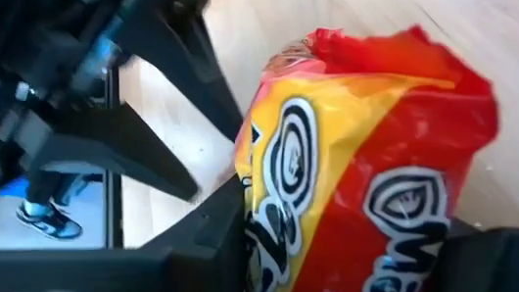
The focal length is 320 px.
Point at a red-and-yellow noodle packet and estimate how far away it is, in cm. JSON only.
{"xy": [371, 120], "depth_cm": 5.6}
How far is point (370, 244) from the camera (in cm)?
6.1
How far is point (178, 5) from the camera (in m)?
0.135
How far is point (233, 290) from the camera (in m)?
0.065
